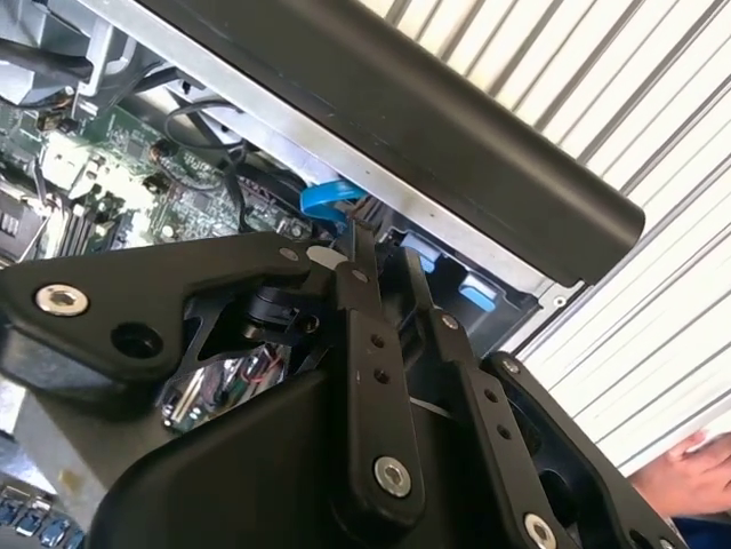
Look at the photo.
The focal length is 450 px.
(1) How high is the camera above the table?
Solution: around 12.4 in
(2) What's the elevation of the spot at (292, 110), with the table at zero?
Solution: around 6.0 in
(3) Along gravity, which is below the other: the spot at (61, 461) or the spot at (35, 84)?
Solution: the spot at (35, 84)
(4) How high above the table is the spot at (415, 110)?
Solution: around 6.1 in
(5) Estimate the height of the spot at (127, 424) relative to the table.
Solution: around 10.7 in
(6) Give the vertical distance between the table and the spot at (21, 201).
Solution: around 0.0 in
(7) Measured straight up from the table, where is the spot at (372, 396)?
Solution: around 10.1 in
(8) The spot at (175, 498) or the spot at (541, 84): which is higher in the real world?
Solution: the spot at (175, 498)
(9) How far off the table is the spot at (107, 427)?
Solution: around 10.8 in
